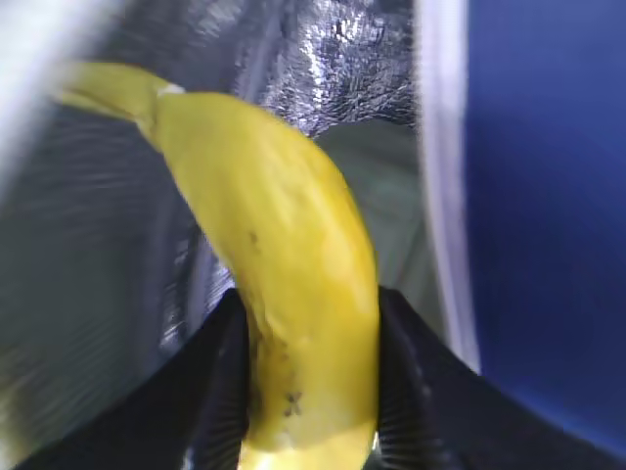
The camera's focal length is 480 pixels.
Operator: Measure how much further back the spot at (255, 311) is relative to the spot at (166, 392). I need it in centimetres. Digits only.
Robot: 2.4
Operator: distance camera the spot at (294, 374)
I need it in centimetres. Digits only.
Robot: 9.5
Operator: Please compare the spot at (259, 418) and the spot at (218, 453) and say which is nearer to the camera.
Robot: spot at (218, 453)
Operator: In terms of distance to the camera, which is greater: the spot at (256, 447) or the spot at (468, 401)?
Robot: spot at (256, 447)
